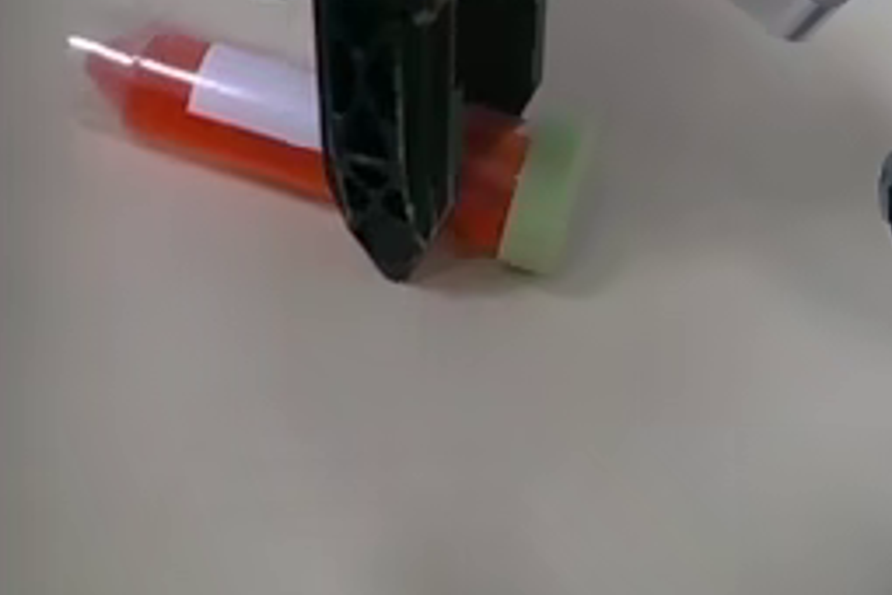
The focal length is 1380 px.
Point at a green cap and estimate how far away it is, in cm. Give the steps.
Location: (540, 225)
Edges: (527, 272), (565, 123)
Size in the image = sqrt((565 - 527)**2 + (272 - 123)**2) = 154 px
True size ~ 3.3 cm
Distance = focal length * true size / size in the image = 1380 * 3.3 / 154 = 29.6 cm
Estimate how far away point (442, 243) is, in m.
0.292
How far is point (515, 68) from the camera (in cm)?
28.4
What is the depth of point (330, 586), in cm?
23.0
